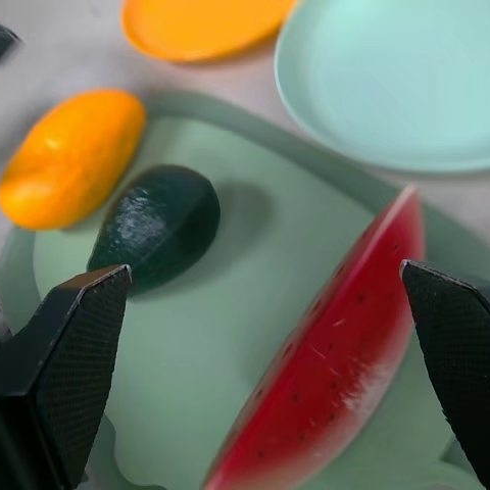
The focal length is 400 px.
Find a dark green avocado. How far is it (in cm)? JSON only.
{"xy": [160, 227], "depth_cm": 20.0}
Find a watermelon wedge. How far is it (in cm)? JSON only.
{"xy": [348, 373], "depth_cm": 14.5}
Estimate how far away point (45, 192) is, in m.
0.242
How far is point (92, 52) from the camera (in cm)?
37.4
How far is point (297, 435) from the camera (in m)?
0.138
